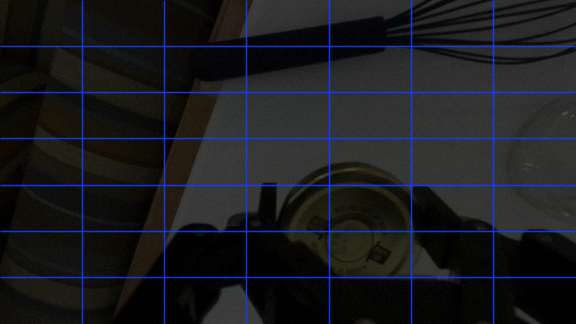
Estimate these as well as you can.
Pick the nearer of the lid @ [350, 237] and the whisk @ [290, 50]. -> the lid
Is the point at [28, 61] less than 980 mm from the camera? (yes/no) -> yes
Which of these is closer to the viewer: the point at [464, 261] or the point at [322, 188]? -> the point at [464, 261]
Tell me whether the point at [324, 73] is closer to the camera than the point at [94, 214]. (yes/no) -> yes
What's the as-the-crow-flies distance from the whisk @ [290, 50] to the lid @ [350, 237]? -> 115 mm
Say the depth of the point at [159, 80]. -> 289 mm
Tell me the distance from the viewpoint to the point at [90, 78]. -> 287 mm
